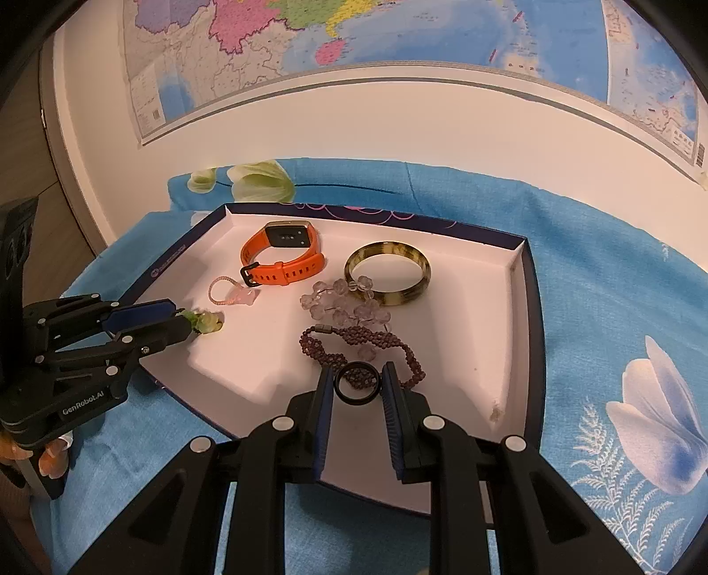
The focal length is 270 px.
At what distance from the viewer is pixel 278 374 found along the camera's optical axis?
0.487 ft

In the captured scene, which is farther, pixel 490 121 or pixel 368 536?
pixel 490 121

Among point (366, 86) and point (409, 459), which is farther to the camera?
point (366, 86)

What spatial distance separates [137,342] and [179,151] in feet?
1.439

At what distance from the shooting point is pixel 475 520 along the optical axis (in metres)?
0.040

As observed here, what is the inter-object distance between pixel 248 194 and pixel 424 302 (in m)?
0.300

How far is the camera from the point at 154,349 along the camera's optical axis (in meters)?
0.128

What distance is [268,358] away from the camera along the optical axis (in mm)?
157

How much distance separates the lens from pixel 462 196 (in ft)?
0.754

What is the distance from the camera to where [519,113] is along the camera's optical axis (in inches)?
6.51

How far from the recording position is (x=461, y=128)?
0.667ft

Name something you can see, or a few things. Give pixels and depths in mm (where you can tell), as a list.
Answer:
- shallow white-lined box lid (517, 319): 152 mm
- black ring (356, 382)

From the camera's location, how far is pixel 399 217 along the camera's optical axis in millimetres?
203

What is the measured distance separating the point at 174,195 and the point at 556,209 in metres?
0.601

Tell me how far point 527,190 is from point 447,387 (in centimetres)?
20.5

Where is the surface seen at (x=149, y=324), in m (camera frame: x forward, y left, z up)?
(0.129, 0.125, -0.012)

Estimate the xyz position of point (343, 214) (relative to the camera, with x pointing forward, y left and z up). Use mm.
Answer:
(220, 11, 77)

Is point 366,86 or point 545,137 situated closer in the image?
point 545,137
